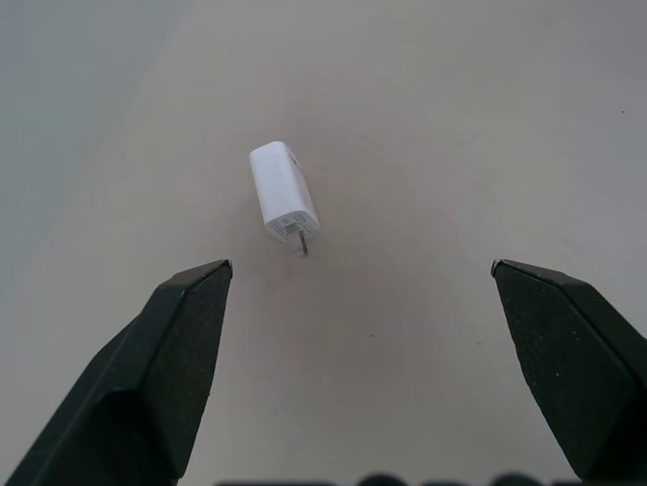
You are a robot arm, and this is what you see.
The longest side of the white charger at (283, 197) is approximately 5 cm.
